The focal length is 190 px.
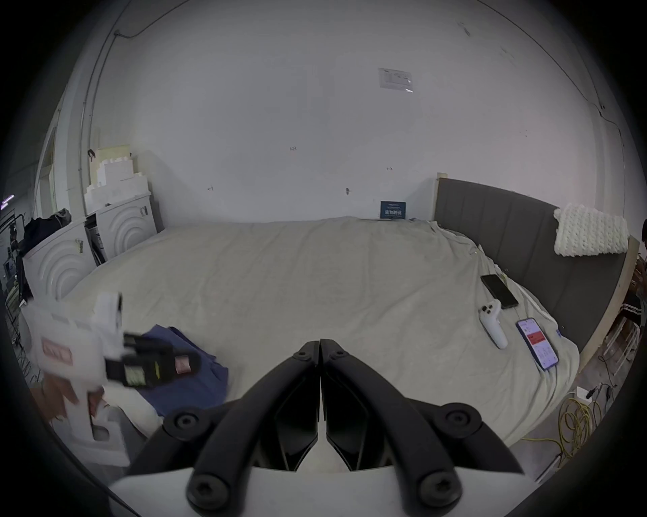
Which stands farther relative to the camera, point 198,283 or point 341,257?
point 341,257

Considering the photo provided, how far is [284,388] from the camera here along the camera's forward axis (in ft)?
0.200

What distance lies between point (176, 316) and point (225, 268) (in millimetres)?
259

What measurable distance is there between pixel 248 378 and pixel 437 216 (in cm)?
122.2

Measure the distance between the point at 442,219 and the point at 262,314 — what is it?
1.073 m

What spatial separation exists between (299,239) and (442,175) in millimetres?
977

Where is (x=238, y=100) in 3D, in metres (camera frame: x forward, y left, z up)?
(0.906, 0.575, 1.066)

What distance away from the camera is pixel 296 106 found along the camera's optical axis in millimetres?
940

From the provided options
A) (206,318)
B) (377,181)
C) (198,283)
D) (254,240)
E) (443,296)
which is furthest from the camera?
(377,181)

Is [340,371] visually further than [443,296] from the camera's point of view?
No

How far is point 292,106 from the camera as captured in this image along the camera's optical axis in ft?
3.087

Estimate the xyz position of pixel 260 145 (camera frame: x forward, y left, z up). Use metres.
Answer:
(1.058, 0.411, 0.738)

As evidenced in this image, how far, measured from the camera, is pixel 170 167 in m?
1.100

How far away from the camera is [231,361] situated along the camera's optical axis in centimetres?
30.5

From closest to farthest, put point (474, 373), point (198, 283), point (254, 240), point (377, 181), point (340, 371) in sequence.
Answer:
point (340, 371) → point (474, 373) → point (198, 283) → point (254, 240) → point (377, 181)

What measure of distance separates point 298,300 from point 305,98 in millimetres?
1192

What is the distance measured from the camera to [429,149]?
3.302 feet

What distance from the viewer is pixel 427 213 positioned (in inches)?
47.05

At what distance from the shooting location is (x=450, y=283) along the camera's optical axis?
48.6 cm

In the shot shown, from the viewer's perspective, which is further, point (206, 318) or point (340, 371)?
point (206, 318)

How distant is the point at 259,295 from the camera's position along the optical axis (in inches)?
19.31

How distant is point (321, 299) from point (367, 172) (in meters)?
0.953

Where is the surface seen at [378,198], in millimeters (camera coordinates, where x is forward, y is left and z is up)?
(1180, -357, 396)
